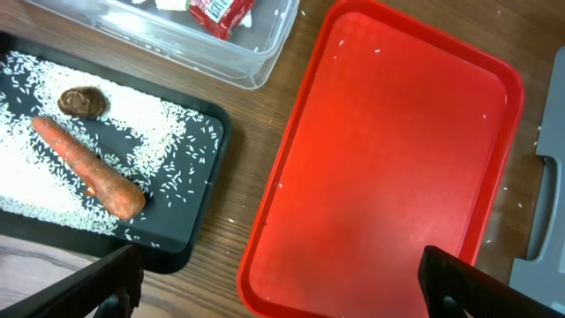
On which side, left or right, of the fingers is the black tray near (163, 261)?
=> Left.
How far forward must the end effector still travel before its fingertips draw even with the red tray near (385, 179) (millimetres)?
=> 253 mm.
Are the gripper fingertips closer than 100 mm to the carrot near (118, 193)?
=> No.
Tell me if the tool tip is pointed at the red wrapper with no more than 40 mm of miss.
=> No.
What forward distance along the approach axis separates the fingertips from the red wrapper (millimetres)?
=> 275 mm.
Need to know: does aligning with the red tray near (385, 179) require a leftward move of the jaws?
=> No.
Depth reading at the black tray near (163, 261) (millimetres)?
=> 327 mm.
